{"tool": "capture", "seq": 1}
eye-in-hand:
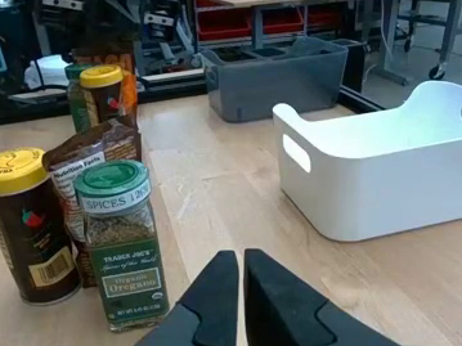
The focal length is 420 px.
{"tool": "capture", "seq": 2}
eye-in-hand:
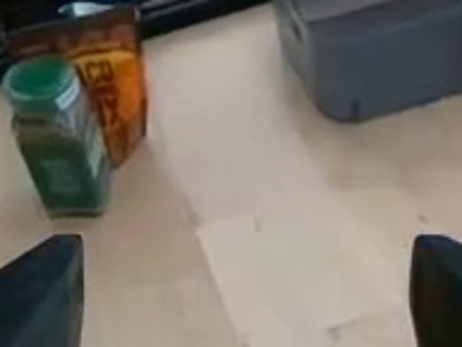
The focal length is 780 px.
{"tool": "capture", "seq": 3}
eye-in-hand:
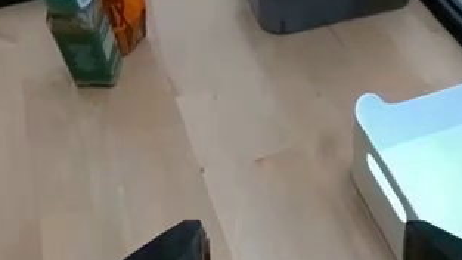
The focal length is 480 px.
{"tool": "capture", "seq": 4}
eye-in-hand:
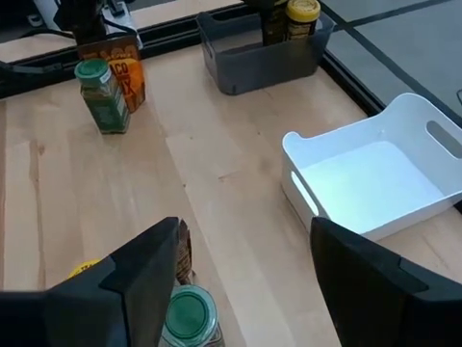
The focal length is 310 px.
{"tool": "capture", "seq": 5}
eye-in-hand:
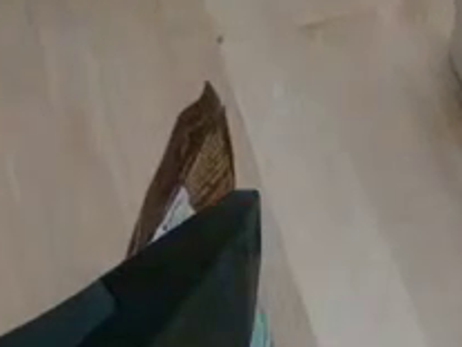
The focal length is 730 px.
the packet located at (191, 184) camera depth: 26.3 centimeters.
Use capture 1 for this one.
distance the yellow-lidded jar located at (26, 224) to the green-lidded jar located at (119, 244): 7.5 centimeters.
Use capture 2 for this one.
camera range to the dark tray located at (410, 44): 50.6 centimeters.
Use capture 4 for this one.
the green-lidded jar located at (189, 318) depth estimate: 22.5 centimeters.
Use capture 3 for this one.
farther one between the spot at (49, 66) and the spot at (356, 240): The spot at (49, 66).
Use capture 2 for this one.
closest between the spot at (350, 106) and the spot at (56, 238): The spot at (56, 238).
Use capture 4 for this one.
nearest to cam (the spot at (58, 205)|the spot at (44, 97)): The spot at (58, 205).
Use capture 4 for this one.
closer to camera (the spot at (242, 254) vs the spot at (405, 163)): The spot at (242, 254).
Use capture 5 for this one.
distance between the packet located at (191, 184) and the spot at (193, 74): 14.9 centimeters.
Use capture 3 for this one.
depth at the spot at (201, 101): 47.0 centimeters.
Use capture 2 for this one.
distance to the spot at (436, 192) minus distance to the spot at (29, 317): 42.2 centimeters.
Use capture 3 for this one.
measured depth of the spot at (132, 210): 40.0 centimeters.
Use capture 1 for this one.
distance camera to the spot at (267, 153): 51.1 centimeters.
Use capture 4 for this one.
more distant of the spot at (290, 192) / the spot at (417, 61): The spot at (417, 61).
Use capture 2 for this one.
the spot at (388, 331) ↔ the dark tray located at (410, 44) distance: 18.6 centimeters.
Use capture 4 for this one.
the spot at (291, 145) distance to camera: 37.4 centimeters.
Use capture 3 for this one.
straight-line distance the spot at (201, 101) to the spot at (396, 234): 22.3 centimeters.
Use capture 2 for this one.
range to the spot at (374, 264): 46.8 centimeters.
